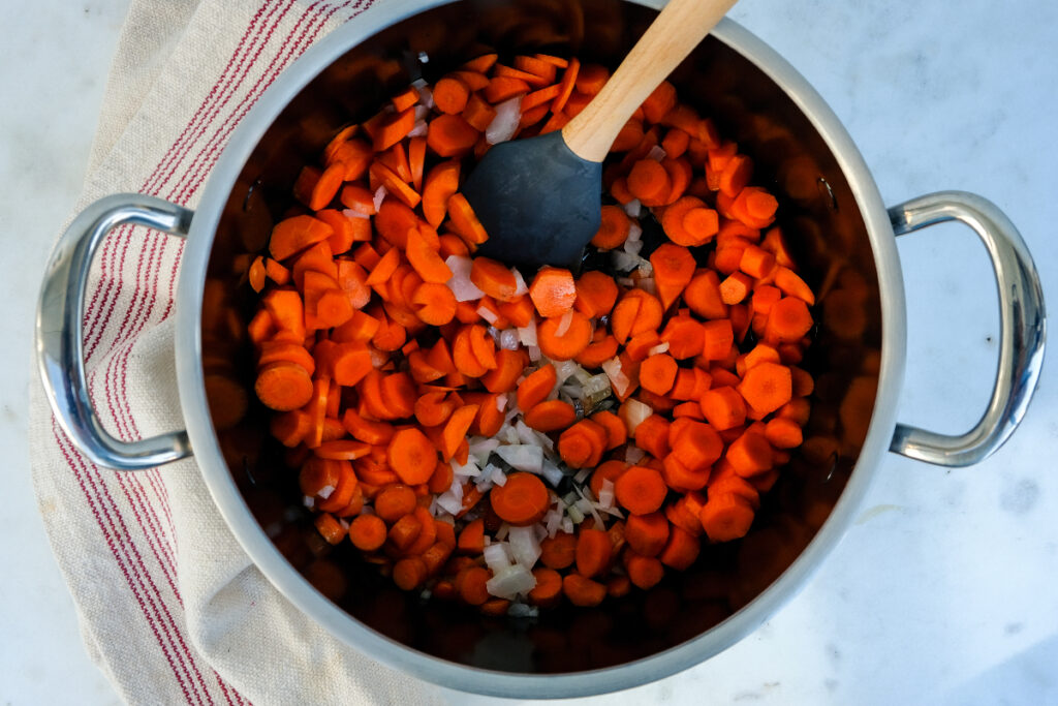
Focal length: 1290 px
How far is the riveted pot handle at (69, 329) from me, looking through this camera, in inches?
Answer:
Roughly 17.1 inches.
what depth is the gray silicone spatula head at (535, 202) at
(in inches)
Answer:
19.9 inches or so.
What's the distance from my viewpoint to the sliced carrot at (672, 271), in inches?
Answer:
I'd estimate 20.9 inches.
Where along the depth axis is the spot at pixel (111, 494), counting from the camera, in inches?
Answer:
Close to 21.4 inches.
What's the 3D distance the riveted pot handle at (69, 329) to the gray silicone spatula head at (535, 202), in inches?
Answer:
I'd say 7.1 inches.
